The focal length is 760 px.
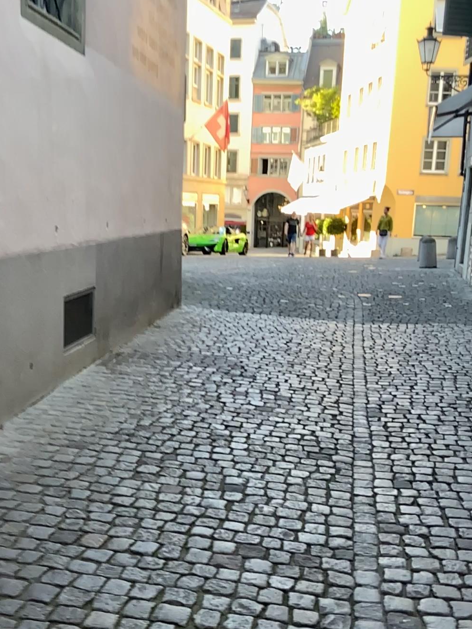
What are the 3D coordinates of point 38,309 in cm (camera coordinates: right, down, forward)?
(-119, -3, 460)

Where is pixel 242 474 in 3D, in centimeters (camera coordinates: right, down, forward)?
(3, 74, 350)

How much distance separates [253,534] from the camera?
2.86 metres

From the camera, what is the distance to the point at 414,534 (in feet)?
9.60

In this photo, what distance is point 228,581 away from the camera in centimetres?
248

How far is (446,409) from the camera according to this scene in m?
4.72

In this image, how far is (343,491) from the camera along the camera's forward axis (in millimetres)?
3358

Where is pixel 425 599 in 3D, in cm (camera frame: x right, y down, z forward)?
(62, 93, 242)

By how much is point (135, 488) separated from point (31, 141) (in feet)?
7.04

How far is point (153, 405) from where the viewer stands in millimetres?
4506

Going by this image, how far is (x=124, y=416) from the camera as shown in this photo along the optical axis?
4.24 metres

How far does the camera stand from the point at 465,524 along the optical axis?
304 cm

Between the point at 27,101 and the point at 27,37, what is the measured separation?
362 millimetres

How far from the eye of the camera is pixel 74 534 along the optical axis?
107 inches
